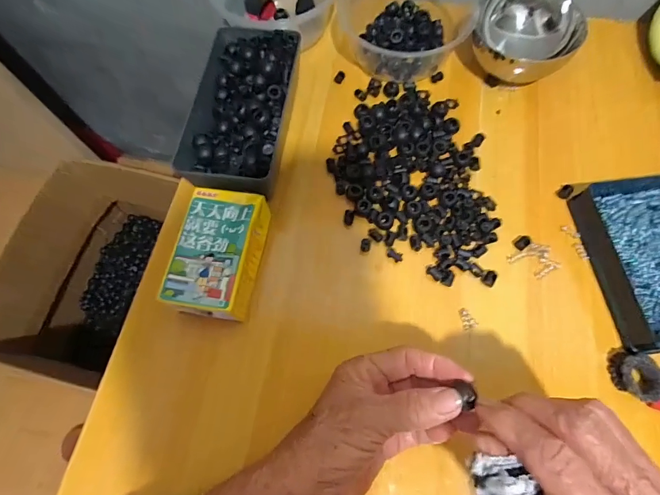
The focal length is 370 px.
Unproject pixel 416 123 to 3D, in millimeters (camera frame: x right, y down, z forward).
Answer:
(90, -128, 384)

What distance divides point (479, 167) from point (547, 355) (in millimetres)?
185

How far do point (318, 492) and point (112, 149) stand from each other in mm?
1097

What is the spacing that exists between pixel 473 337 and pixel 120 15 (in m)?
0.84

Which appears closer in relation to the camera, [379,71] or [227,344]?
[227,344]

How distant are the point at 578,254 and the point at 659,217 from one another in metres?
0.08

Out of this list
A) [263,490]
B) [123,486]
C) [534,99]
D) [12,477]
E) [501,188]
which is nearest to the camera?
[263,490]

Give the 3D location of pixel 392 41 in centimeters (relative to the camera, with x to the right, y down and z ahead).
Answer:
(7.2, -23.4, 42.2)

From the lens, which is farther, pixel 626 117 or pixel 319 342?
pixel 626 117

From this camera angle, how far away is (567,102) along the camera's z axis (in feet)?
1.33

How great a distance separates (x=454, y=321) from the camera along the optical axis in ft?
1.05

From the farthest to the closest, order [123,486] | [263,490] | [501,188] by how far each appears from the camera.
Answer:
1. [501,188]
2. [123,486]
3. [263,490]

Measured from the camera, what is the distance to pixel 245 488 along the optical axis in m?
0.22

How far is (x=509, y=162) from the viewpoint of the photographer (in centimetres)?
38.1

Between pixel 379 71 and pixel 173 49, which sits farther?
pixel 173 49

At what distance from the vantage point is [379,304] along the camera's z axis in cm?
33.0

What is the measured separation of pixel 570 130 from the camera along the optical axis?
394mm

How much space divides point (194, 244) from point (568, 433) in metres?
0.28

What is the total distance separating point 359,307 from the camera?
12.95 inches

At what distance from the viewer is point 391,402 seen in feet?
0.75

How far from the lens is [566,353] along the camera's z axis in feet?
1.01

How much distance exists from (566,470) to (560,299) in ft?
0.64

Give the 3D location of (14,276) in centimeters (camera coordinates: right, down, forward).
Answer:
(-52.9, 4.9, 62.2)
